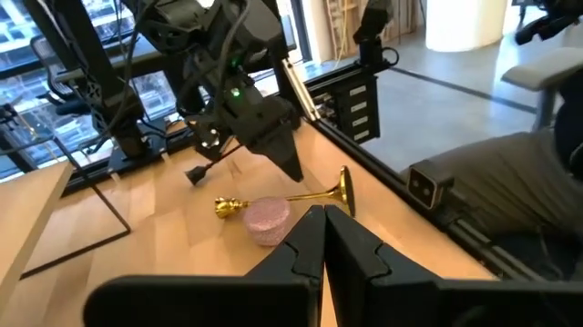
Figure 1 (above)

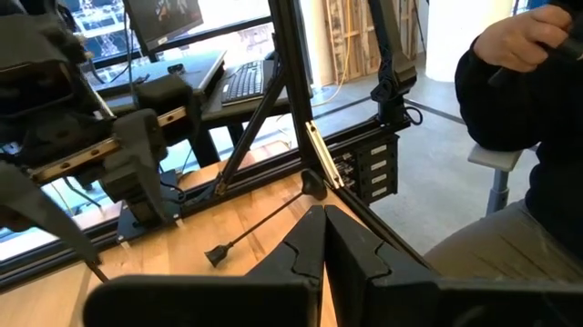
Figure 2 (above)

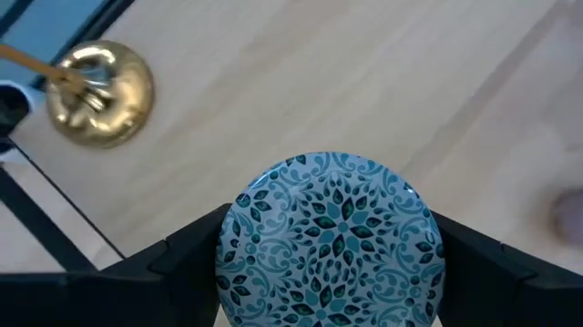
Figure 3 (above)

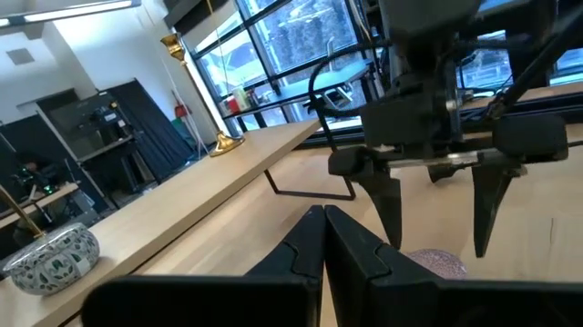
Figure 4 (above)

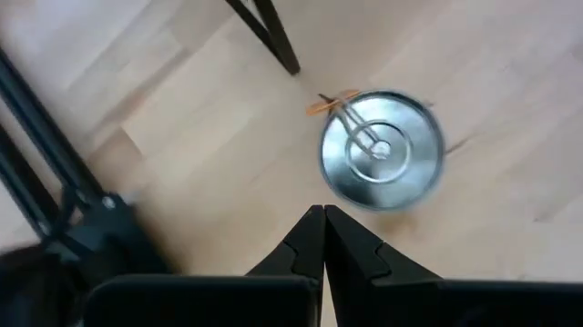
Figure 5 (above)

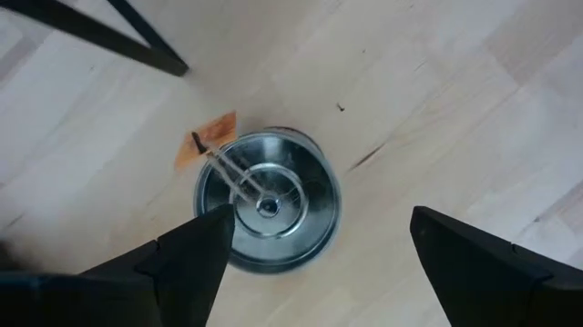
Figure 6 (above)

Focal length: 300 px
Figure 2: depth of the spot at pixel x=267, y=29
about 3339 millimetres
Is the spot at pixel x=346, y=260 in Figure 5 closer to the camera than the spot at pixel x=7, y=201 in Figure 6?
yes
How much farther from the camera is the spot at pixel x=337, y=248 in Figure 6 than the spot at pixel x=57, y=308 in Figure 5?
65 millimetres
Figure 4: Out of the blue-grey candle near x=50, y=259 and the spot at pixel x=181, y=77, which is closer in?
the blue-grey candle near x=50, y=259
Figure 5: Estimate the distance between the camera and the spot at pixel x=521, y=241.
about 246 millimetres
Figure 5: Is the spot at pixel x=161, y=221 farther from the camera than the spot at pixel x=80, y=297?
yes
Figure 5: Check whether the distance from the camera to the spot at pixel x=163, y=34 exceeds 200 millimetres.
yes
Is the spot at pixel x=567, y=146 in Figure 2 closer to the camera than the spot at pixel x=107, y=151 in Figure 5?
no
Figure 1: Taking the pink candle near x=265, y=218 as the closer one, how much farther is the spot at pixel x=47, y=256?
about 92 millimetres
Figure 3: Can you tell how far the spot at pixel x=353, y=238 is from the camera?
about 79 millimetres
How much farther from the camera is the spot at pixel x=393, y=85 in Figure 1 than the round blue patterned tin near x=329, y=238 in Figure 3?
2618 millimetres
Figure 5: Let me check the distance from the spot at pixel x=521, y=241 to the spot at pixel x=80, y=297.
about 354 millimetres
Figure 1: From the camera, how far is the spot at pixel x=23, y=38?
about 2536 millimetres
